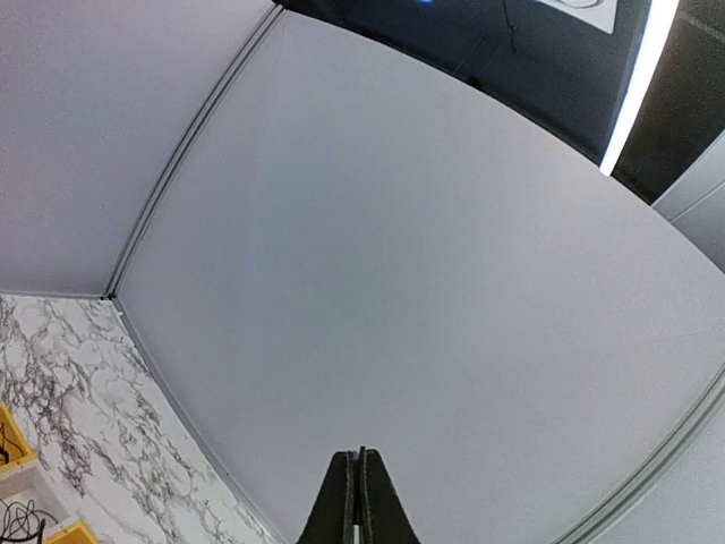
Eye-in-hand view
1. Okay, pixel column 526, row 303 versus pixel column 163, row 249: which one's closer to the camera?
pixel column 526, row 303
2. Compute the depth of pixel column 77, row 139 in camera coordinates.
27.9 in
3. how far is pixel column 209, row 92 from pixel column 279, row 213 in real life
17.0 in
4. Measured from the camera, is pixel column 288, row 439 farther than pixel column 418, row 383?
yes
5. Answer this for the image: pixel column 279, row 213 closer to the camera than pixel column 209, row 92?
yes
